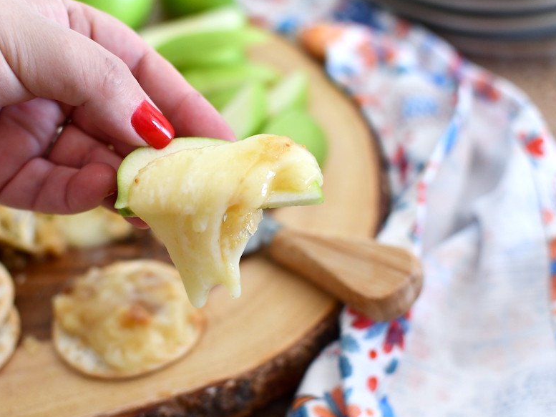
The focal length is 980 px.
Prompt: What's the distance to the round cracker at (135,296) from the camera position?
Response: Depth: 40.0 centimeters.

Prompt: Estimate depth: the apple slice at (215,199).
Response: 31.3 centimeters from the camera.

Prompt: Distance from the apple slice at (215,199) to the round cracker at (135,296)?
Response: 10.2 centimeters or so.

